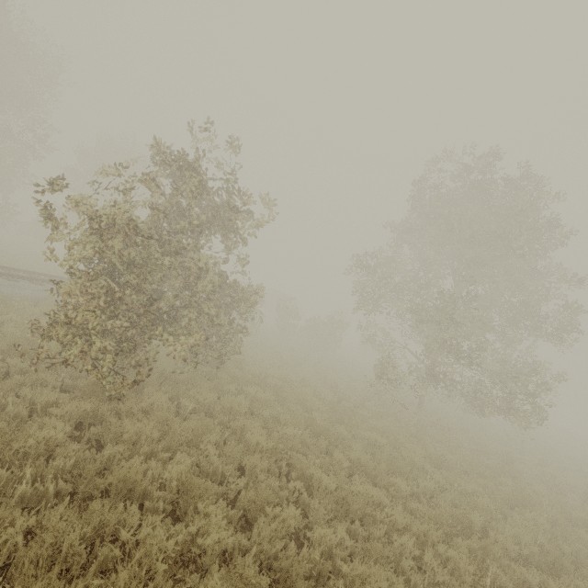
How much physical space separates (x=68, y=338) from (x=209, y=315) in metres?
3.98

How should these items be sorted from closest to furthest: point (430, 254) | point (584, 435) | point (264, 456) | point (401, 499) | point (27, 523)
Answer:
point (27, 523) < point (264, 456) < point (401, 499) < point (430, 254) < point (584, 435)

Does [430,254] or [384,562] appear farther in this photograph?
[430,254]

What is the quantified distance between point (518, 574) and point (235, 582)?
5227 mm

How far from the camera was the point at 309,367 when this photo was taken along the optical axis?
17.6 m

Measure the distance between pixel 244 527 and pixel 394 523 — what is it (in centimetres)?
307

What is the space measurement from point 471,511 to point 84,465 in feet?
27.0

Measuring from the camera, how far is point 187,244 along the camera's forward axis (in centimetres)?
758

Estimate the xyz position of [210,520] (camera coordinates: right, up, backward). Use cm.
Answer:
(-115, -313, -406)

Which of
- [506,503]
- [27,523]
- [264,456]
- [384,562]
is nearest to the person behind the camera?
[27,523]

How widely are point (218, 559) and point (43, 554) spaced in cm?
203

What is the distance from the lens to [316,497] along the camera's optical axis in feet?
19.5

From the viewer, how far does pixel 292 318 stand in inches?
1141

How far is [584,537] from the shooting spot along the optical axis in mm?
7941

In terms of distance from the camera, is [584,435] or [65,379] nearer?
[65,379]

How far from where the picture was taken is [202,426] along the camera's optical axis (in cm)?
623

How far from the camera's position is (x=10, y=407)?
509 cm

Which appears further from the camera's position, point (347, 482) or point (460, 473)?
point (460, 473)

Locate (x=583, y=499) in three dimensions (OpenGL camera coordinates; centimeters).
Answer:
(1116, -791, -1132)

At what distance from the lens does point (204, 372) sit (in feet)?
34.8

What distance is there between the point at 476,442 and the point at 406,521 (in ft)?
39.4

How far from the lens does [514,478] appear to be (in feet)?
36.8

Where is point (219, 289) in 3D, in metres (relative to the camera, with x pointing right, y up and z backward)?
(-2.64, 0.15, -10.38)
